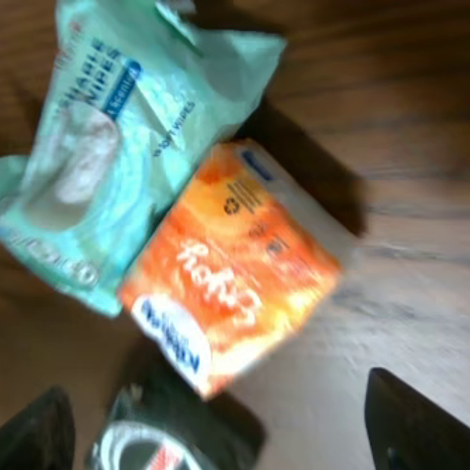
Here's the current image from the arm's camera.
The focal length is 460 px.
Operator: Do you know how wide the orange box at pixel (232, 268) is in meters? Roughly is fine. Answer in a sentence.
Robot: That'd be about 0.07 meters.
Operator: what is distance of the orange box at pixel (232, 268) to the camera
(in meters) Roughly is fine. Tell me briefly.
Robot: Depth: 0.13 meters.
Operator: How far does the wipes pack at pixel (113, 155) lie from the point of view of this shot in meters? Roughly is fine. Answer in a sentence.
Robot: The camera is 0.14 meters from the wipes pack at pixel (113, 155).
